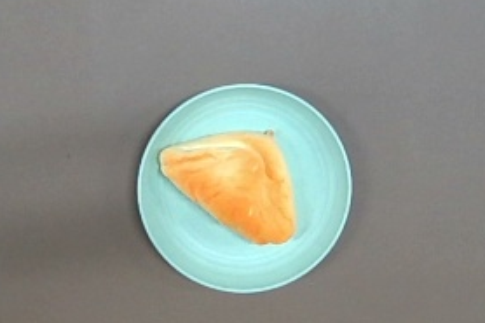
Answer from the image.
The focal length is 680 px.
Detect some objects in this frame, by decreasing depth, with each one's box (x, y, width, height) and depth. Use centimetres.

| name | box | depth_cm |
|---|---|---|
| light green plate | [138, 84, 214, 209] | 64.5 |
| triangular bread pastry | [161, 131, 136, 113] | 60.8 |

